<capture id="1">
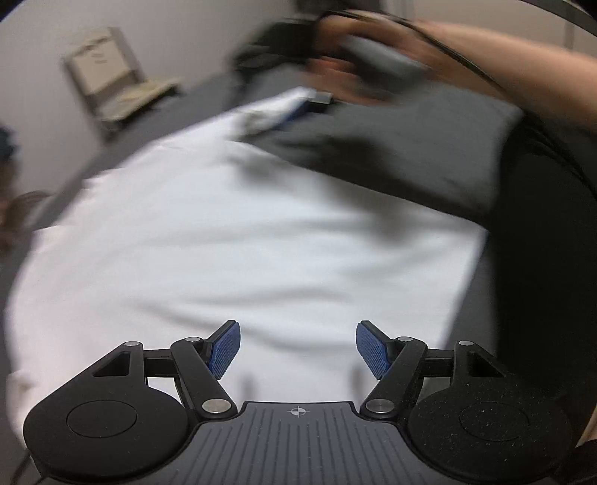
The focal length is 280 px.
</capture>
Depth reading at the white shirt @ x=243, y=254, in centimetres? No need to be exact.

24 centimetres

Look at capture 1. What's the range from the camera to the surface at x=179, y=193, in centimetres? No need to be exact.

31 centimetres

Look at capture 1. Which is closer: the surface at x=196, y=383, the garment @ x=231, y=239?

The surface at x=196, y=383

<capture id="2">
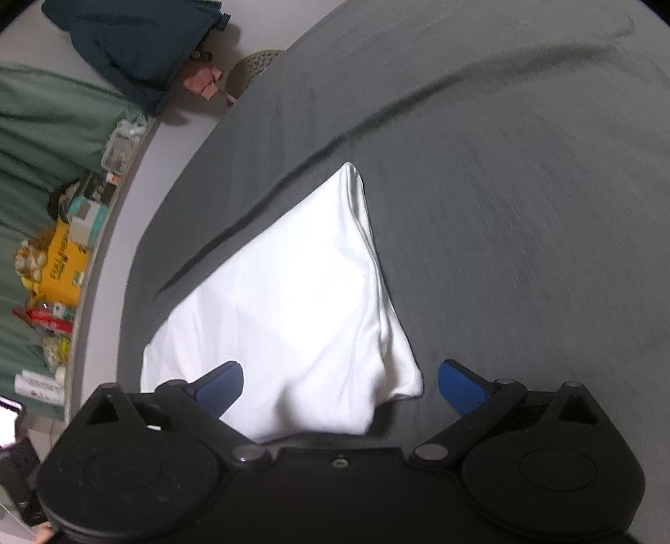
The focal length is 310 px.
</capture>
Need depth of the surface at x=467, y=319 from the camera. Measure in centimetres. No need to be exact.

15 centimetres

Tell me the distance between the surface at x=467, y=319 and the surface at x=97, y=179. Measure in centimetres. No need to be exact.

173 centimetres

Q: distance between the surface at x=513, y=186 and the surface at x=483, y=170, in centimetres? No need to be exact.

2 centimetres

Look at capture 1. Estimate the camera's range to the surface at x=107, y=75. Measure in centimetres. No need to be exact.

113 centimetres

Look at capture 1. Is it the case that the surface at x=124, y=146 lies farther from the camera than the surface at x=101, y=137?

No

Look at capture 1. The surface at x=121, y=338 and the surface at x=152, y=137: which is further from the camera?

The surface at x=152, y=137

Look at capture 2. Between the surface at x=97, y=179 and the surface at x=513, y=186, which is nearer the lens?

The surface at x=513, y=186

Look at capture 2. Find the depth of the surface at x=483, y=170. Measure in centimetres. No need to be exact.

16 centimetres

